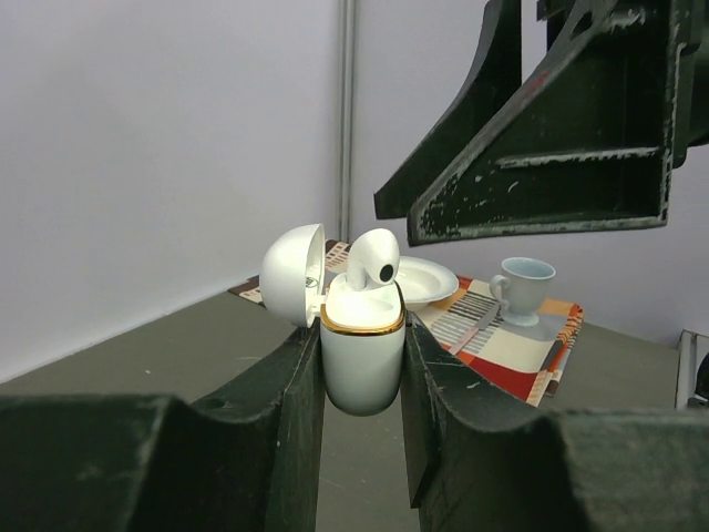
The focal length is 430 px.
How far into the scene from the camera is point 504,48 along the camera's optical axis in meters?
0.202

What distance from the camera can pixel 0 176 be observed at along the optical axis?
20.54 inches

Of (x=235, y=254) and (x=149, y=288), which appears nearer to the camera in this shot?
(x=149, y=288)

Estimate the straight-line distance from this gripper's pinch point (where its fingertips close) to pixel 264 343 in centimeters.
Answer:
53.8

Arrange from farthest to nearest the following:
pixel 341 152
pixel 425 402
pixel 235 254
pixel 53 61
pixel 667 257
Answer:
pixel 341 152 > pixel 235 254 > pixel 667 257 > pixel 53 61 > pixel 425 402

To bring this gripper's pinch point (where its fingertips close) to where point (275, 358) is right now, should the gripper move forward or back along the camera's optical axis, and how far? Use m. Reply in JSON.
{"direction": "back", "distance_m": 0.048}

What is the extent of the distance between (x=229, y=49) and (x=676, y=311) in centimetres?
87.5

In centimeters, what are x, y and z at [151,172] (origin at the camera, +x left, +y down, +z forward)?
(32.6, -14.7, 67.1)

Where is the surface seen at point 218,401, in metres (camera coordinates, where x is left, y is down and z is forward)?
(0.024, 0.023, 0.074)

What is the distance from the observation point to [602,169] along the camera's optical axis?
14.5cm

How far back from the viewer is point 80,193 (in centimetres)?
59.7

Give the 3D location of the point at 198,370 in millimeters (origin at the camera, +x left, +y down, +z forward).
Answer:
(220, 142, 589)

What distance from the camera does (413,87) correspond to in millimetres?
885

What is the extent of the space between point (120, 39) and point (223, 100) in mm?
180

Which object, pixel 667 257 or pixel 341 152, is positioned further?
pixel 341 152

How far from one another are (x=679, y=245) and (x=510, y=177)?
724 mm

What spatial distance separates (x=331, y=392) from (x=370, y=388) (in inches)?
0.46

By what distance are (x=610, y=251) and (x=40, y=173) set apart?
2.888 ft

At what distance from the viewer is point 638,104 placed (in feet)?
0.447

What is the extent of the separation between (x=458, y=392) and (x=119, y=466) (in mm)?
60

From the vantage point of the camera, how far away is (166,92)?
657 millimetres

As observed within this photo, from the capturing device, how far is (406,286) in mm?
827

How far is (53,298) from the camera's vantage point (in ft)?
1.978

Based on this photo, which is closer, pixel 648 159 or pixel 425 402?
pixel 425 402

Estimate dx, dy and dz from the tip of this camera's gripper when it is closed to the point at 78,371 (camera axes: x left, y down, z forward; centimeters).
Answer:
(38.1, 12.2, 42.7)

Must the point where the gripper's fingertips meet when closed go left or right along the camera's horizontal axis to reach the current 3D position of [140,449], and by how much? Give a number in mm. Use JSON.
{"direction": "left", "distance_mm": 18}

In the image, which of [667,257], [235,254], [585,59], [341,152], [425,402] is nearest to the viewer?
[425,402]
